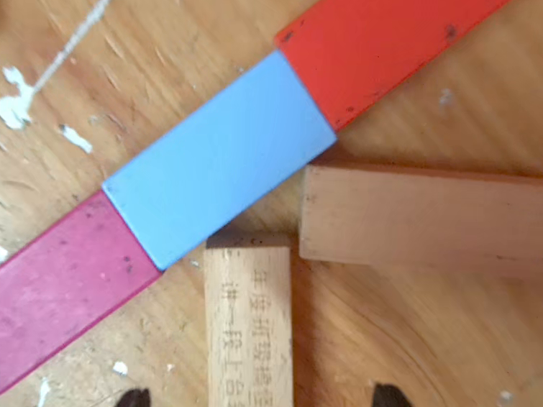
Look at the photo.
### Using top-left origin pixel coordinates, which of the pale wood block @ 245,261 or the blue block @ 255,135 has the maximum vertical coordinate?
1: the blue block
2: the pale wood block
2

### For a loop over y counting up from 0 in top-left-origin pixel coordinates, which is reached first, the pale wood block @ 245,261 or the blue block @ 255,135?
1: the blue block
2: the pale wood block
1

